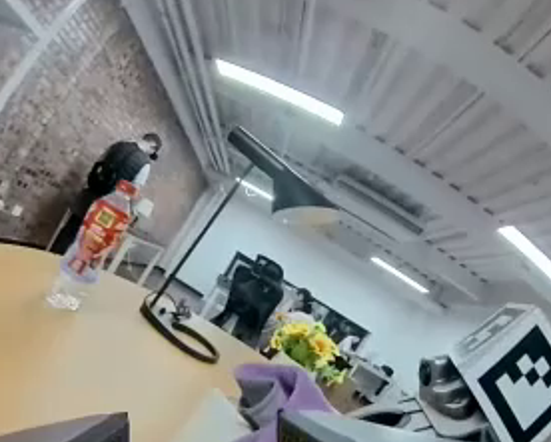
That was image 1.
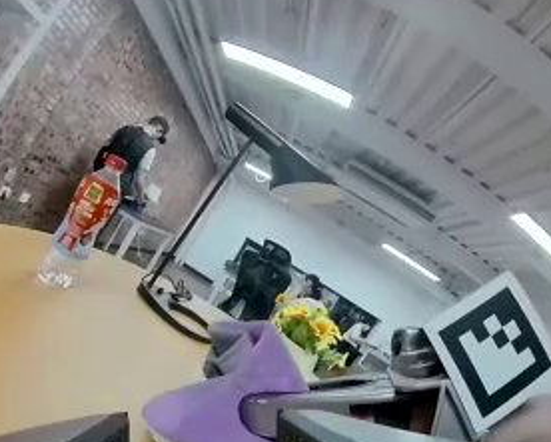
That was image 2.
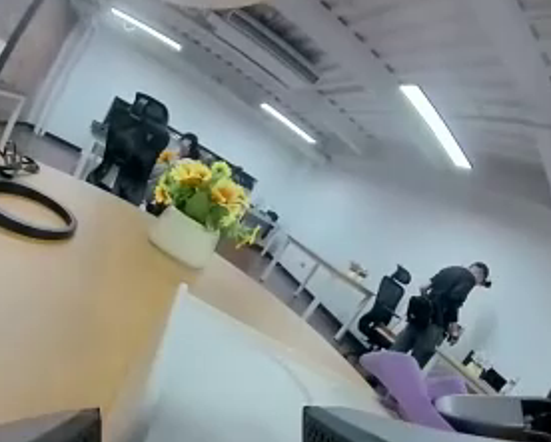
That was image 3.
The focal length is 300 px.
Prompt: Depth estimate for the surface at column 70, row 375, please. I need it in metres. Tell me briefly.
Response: 0.16 m or so.

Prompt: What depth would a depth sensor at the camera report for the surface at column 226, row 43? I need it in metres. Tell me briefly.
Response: About 4.13 m.

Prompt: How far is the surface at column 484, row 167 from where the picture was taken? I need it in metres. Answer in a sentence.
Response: The depth is 3.73 m.

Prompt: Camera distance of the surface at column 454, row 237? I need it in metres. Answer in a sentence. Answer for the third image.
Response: I'd estimate 3.68 m.

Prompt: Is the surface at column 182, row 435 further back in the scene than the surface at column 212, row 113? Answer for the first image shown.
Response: nope

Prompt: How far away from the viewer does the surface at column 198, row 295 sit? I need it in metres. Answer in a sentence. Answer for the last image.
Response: The depth is 0.44 m.

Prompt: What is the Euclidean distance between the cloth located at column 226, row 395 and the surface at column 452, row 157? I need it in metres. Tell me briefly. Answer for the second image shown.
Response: Straight line: 3.72 m.

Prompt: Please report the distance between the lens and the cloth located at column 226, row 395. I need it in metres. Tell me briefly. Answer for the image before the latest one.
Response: Roughly 0.19 m.

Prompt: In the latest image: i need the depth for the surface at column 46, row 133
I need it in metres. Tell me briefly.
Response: Maybe 4.12 m.

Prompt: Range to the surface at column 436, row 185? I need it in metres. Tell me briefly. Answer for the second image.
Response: About 3.38 m.

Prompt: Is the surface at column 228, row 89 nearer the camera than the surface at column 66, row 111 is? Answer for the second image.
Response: nope

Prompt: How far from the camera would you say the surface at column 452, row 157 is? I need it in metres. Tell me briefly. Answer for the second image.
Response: 3.23 m or so.

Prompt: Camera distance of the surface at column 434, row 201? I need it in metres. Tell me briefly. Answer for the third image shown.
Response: Estimated at 4.06 m.

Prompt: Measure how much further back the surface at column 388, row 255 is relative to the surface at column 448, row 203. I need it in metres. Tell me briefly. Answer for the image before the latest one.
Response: Looks like 1.35 m.

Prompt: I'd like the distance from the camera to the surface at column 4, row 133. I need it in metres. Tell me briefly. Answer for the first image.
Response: Maybe 1.70 m.

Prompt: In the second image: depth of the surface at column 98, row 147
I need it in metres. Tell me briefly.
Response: Somewhere near 2.85 m.

